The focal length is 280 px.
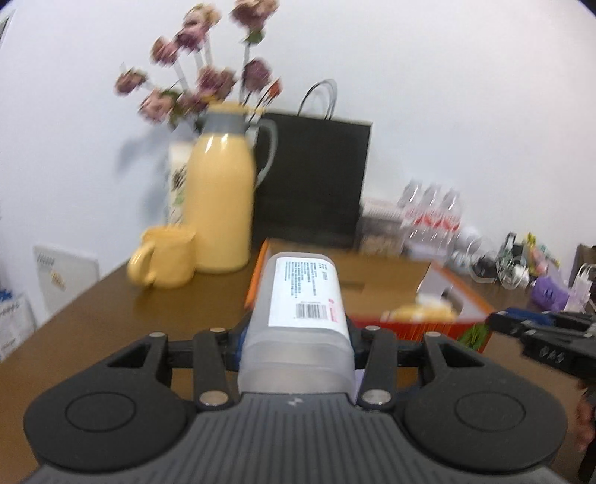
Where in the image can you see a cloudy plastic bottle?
(298, 317)

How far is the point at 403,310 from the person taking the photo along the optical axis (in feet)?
1.12

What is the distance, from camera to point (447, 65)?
58.6 centimetres

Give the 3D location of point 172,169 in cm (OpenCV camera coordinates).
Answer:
(-25.9, -16.6, 52.6)

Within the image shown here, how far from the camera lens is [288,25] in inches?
22.75

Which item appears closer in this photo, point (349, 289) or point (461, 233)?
point (349, 289)

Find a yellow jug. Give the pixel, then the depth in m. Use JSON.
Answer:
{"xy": [220, 201], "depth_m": 0.468}

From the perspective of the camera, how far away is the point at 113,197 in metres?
0.73

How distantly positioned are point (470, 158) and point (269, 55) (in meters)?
0.64

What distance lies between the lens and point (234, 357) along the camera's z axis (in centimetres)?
9.7

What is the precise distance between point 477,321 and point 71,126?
3.917 feet

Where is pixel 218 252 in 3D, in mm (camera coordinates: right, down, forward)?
(-142, 7, 492)

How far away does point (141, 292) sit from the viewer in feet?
1.28

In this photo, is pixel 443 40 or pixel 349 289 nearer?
pixel 349 289

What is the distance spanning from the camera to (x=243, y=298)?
42.9cm

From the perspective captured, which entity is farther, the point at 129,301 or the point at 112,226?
the point at 112,226

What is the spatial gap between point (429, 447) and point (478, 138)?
0.87 metres

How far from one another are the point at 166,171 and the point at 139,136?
0.27m

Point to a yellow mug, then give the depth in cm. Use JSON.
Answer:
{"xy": [164, 263], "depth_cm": 41.0}

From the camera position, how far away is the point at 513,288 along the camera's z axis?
61.0cm
